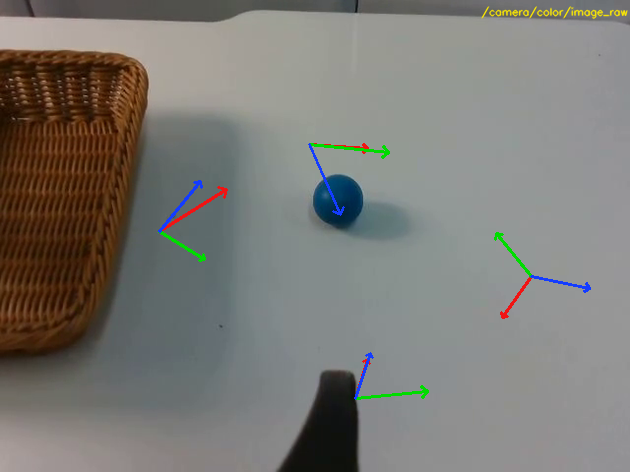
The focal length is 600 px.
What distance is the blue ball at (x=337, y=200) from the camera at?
The z-distance from the camera to the blue ball at (x=337, y=200) is 49.6 cm.
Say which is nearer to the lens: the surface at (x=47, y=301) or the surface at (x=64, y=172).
Looking at the surface at (x=47, y=301) and the surface at (x=64, y=172), the camera sits closer to the surface at (x=47, y=301).
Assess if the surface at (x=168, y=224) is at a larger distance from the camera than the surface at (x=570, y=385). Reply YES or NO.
YES
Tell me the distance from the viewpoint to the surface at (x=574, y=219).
The surface at (x=574, y=219) sits 54.2 cm from the camera.
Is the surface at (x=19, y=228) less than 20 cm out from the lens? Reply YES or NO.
NO
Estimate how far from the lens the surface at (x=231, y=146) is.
The distance from the camera to the surface at (x=231, y=146) is 58.2 cm.
